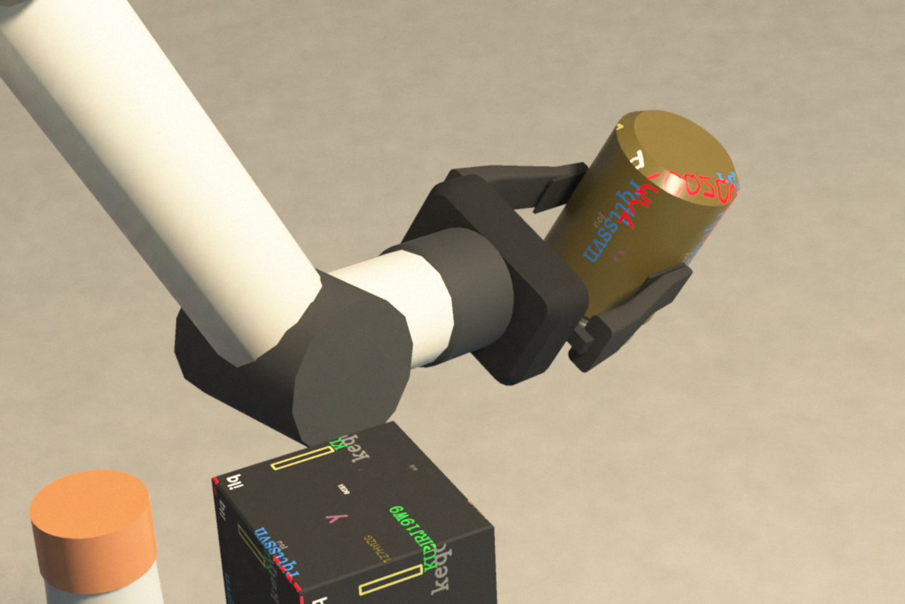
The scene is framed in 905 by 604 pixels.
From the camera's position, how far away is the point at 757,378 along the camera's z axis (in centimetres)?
228.4

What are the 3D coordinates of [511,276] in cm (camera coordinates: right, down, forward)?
(2.5, -1.1, 88.3)

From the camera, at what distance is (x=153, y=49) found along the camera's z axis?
2.315 ft

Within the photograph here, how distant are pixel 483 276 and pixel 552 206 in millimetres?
134

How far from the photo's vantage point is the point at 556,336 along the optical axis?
0.889m

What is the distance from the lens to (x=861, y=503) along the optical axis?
2069 mm

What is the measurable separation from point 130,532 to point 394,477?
18.8 centimetres

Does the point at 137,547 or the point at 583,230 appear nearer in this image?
the point at 137,547

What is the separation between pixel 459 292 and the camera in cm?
85.5

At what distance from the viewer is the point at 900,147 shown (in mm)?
2783

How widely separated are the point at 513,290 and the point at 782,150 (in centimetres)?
196.3

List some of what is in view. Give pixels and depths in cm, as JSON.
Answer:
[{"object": "jar", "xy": [643, 206], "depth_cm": 94.3}]

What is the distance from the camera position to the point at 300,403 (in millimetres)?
779

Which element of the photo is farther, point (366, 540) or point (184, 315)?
point (184, 315)

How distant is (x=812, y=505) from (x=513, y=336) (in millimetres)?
1241

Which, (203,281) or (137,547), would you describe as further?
(203,281)

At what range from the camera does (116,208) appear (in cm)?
73.0

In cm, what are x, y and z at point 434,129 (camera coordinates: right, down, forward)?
(-2.5, -24.3, 289.6)
